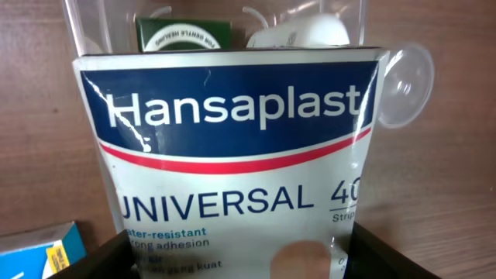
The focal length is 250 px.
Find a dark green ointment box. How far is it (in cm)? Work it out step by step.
Position in the image: (164, 34)
Edges: (138, 34), (230, 34)
Size in pixels = 230 - 138 = 92 px
Physical size ≈ 6.1 cm
Depth = focal length · physical size / size in pixels = 250 · 6.1 / 92 = 16.6 cm
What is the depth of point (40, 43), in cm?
17.5
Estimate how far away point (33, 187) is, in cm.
20.2
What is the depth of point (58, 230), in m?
0.208
